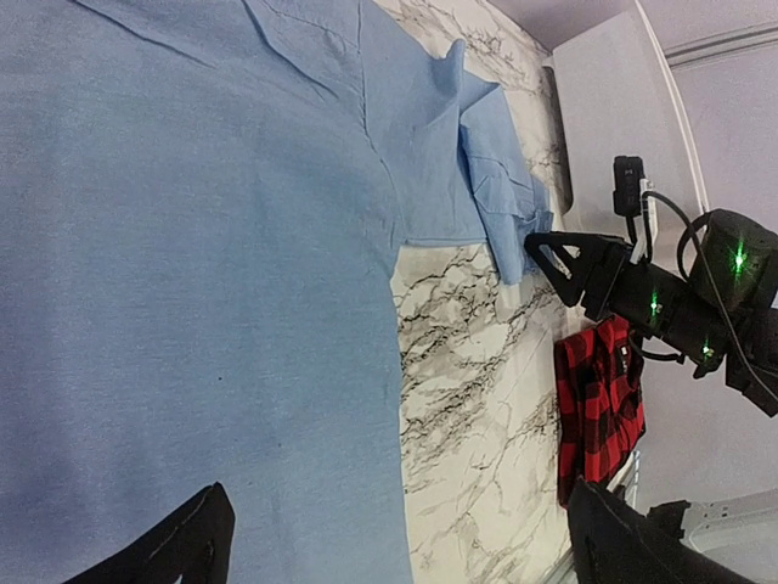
Would a gripper starting at the right edge of the image have more or less risk of hitting the blue fabric seen at (223, 167) than one at the left edge? -> Less.
Where should a robot be, right or left of the blue fabric seen at (223, 167), to pull it away from the side edge of the picture it's nearest? -> Right.
